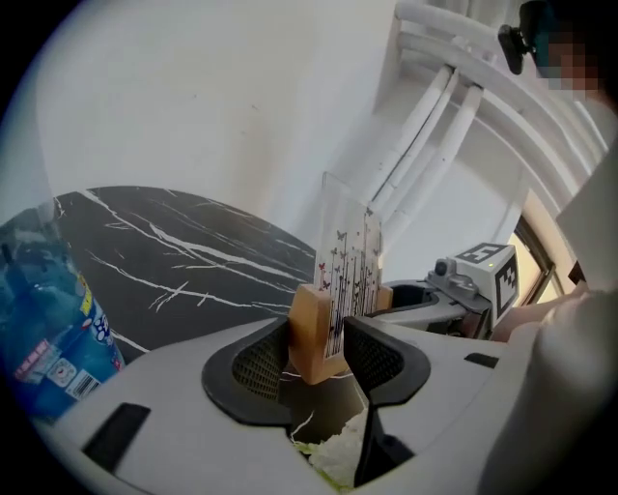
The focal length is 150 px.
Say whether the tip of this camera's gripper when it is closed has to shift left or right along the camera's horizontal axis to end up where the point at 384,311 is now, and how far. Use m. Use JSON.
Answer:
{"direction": "right", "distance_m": 0.057}

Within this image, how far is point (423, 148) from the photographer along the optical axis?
0.47 meters

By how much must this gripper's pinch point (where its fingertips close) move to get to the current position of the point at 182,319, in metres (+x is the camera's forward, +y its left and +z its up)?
(0.002, 0.140, -0.021)

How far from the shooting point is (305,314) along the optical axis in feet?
0.33

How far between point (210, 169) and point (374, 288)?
453 mm

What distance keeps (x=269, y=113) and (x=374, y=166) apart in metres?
0.46

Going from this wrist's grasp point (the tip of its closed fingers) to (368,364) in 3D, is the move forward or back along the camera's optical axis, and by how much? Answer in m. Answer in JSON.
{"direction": "back", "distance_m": 0.036}

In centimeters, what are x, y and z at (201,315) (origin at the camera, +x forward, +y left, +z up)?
(12.8, 12.0, -7.5)

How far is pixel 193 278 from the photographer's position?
156 millimetres

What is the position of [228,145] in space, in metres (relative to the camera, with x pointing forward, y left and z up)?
(0.313, 0.221, 0.271)

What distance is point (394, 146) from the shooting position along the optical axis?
0.50 m

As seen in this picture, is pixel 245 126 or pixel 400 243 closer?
pixel 245 126

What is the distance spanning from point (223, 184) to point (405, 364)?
1.657 ft

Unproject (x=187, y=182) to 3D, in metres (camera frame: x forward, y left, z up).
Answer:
(0.289, 0.316, 0.165)

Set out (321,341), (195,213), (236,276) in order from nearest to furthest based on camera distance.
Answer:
(321,341) < (236,276) < (195,213)

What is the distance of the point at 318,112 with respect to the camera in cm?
43.7

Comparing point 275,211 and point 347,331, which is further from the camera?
point 275,211

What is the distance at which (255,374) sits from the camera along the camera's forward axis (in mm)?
63

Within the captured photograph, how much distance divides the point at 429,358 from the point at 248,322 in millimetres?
176

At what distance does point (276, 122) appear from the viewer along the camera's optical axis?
363mm

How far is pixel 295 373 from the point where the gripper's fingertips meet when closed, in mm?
95

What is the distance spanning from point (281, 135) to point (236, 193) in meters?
0.24

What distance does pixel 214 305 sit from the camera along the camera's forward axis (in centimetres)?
14.9

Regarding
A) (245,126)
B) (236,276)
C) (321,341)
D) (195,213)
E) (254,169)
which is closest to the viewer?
(321,341)

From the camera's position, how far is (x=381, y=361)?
0.06 metres

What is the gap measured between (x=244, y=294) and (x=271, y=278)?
6.6cm

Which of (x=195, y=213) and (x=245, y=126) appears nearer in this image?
(x=195, y=213)
